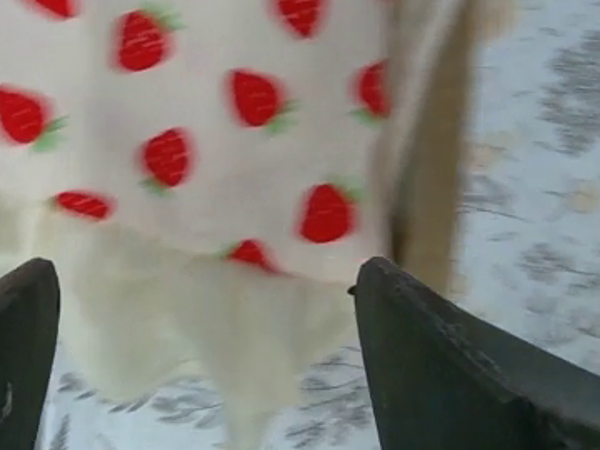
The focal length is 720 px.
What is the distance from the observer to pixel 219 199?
0.674ft

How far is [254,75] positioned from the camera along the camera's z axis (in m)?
0.203

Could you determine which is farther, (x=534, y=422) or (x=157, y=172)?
(x=157, y=172)

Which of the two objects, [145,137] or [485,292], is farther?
[485,292]

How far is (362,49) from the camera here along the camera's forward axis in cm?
19.8

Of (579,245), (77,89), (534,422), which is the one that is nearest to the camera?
(534,422)

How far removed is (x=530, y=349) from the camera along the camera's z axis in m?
0.101

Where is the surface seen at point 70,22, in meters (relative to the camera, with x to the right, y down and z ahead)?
(-0.062, -0.055, 0.188)

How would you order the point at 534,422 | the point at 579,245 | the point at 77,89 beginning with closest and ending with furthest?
1. the point at 534,422
2. the point at 77,89
3. the point at 579,245

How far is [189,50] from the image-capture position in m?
0.199

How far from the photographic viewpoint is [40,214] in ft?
0.696

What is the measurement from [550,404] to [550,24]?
301 millimetres

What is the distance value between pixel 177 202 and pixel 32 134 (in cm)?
4.5

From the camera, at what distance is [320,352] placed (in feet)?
0.704

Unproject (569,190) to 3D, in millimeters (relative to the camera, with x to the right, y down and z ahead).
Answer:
(120, -16, 341)

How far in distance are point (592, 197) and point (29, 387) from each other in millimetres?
282

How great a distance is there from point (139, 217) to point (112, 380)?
0.072 meters

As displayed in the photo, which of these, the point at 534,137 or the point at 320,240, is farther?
the point at 534,137

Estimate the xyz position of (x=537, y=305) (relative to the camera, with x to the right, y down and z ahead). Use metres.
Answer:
(0.105, 0.036, 0.341)

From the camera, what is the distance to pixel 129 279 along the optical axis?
0.217 metres

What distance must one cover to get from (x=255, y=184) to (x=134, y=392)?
3.92 inches

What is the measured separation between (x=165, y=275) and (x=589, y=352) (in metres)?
0.214

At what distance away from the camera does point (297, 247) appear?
0.205 m
